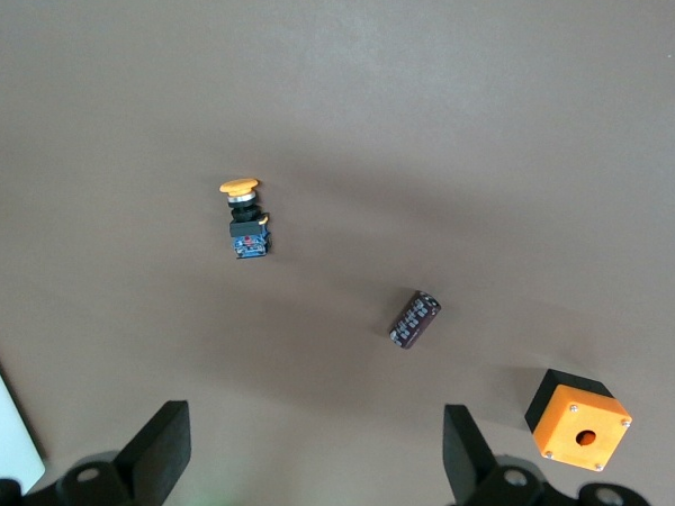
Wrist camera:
In this image, the depth of point (244, 213) is roughly 0.452 meters.
From the lens, point (351, 151) is about 0.449 meters away.
Looking through the camera, point (360, 44) is about 0.416 meters away.
From the viewpoint of this photo, point (600, 160) is 0.429 meters away.
Point (600, 160) lies at a distance from point (360, 44) of about 0.265 meters.
The depth of point (542, 413) is 0.492 meters.
